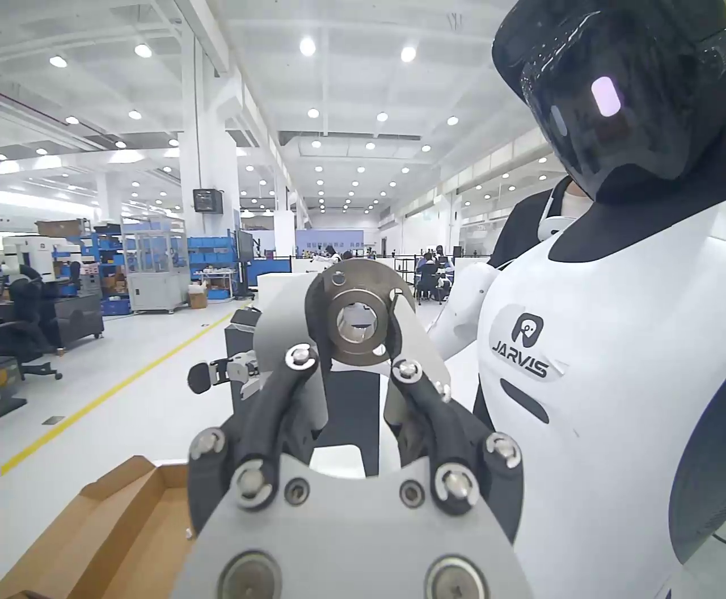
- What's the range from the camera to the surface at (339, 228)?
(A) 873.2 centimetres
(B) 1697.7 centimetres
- (A) 873.2 centimetres
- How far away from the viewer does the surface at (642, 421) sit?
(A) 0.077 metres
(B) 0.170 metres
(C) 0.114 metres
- (B) 0.170 metres
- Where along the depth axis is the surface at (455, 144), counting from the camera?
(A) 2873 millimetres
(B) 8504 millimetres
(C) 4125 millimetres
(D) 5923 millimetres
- (B) 8504 millimetres
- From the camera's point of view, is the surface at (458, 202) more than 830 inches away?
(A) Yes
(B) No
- (B) No
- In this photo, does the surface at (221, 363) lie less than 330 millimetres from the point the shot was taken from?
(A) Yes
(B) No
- (B) No
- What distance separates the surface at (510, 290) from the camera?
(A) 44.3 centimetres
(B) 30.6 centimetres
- (B) 30.6 centimetres
